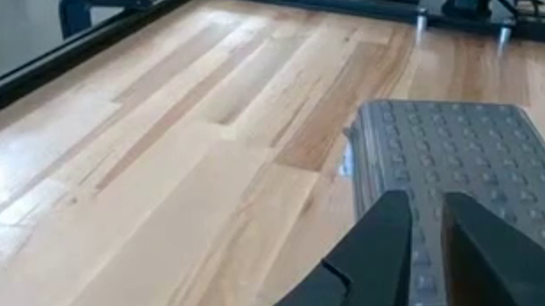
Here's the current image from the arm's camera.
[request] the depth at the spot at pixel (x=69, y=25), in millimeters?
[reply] 715 millimeters.
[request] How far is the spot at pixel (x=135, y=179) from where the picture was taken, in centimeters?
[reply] About 43.3 centimeters from the camera.
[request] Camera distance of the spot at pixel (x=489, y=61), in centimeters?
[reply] That's 61.4 centimeters.
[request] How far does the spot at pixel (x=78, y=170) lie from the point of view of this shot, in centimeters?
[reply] 44.6 centimeters, roughly.
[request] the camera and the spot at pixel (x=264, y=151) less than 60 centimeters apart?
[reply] Yes
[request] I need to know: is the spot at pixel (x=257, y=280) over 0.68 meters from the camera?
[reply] No
